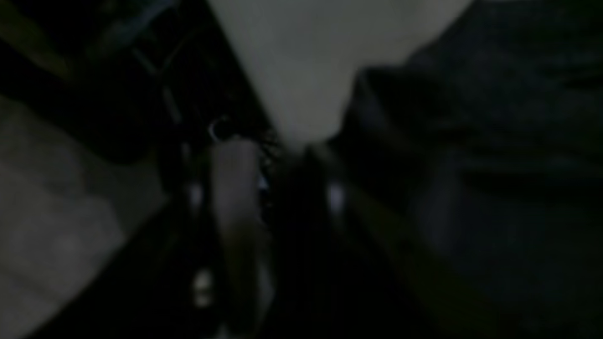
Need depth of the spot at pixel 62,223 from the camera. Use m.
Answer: 1.153 m
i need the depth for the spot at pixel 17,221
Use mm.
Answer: 1183 mm
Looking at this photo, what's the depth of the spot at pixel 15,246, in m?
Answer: 1.170 m
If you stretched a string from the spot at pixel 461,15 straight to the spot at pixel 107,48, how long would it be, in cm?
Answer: 113.6 cm
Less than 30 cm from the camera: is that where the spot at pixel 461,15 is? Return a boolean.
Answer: True
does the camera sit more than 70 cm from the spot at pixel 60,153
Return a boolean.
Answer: True
